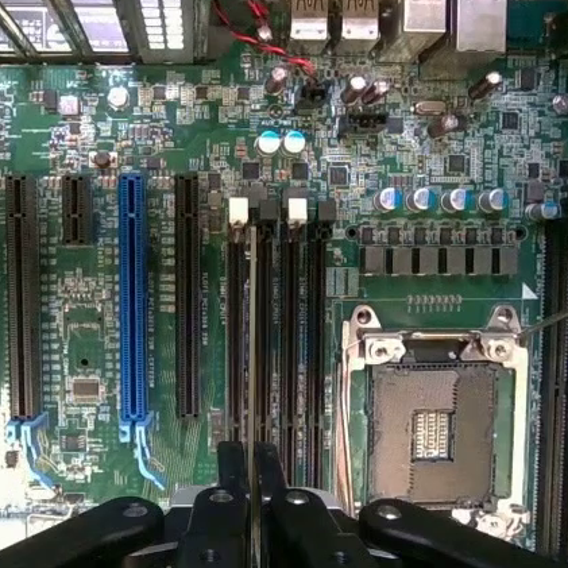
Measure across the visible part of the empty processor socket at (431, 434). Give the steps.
Actual size ≈ 4.8 cm
Edge pixels: (372, 432), (492, 437)
Apparent size = sqrt((492 - 372)^2 + (437 - 432)^2) = 120 px
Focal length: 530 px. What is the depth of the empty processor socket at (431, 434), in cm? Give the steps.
Distance from the camera = focal length * actual size / apparent size = 530 * 4.8 / 120 = 21.2 cm
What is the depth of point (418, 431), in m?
0.207
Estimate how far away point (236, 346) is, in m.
0.203
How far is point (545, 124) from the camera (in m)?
0.203
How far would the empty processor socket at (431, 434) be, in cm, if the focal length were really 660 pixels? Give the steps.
Distance from the camera = focal length * actual size / apparent size = 660 * 4.8 / 120 = 26.4 cm
